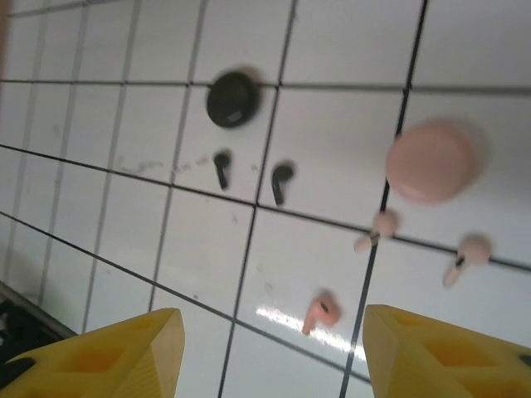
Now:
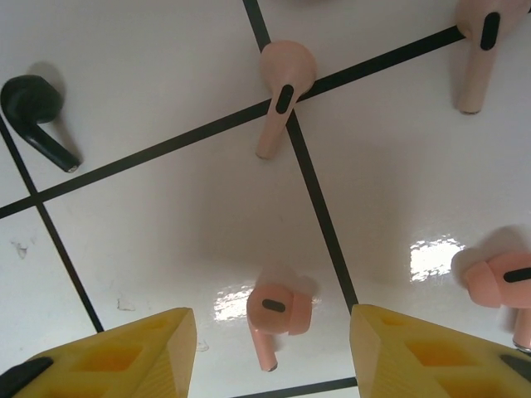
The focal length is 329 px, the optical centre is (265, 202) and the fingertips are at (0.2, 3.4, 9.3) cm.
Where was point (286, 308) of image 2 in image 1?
[328, 311]
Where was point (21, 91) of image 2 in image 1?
[281, 168]
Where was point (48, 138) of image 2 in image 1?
[278, 188]
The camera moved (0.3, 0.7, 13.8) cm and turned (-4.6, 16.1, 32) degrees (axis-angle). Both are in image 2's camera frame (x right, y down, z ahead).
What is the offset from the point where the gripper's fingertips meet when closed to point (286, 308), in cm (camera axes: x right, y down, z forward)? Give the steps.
In image 1: (328, 311)
Lens distortion: small
Corrected for the turn = (328, 311) rotated by (4.6, -16.1, -32) degrees = (278, 258)
Disparity in y = 258 - 308 = -50 px
Pixels from centre = 258 - 202 = 56 px
Depth = (focal length * move down - pixels from centre * move ahead) / disparity = (329 * 0.7 - 56 * 13.8) / (-50) = (230.3 - 772.8) / (-50) = -542.5 / (-50) = 10.8 cm
Right of the camera = (x - centre x) * depth / focal length = (286 - 265) * 10.8 / 329 = 0.7 cm
Down from the camera = (y - centre y) * depth / focal length = (308 - 202) * 10.8 / 329 = 3.5 cm
From the fingertips = (right, down, depth) - fingertips = (0.7, 3.5, 10.8) - (0.2, 3.4, 9.3) = (0.5, 0.1, 1.5) cm
If I closed now, would that point be between the fingertips? maybe
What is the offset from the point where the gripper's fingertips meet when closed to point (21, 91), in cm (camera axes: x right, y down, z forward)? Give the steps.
In image 1: (281, 168)
Lens distortion: small
Corrected for the turn = (281, 168) rotated by (4.6, -16.1, -32) degrees = (162, 163)
Disparity in x = 162 - 21 = 141 px
Pixels from centre = 162 - 265 = -103 px
Depth = (focal length * move right - pixels from centre * move ahead) / disparity = (329 * 0.3 - (-103) * 13.8) / 141 = (98.7 - (-1421.4)) / 141 = 1520.1 / 141 = 10.8 cm
Right of the camera = (x - centre x) * depth / focal length = (21 - 265) * 10.8 / 329 = -8.0 cm
Down from the camera = (y - centre y) * depth / focal length = (91 - 202) * 10.8 / 329 = -3.6 cm
From the fingertips = (right, down, depth) - fingertips = (-8.0, -3.6, 10.8) - (0.2, 3.4, 9.3) = (-8.2, -7.0, 1.5) cm
If I closed now, would that point be between the fingertips? no
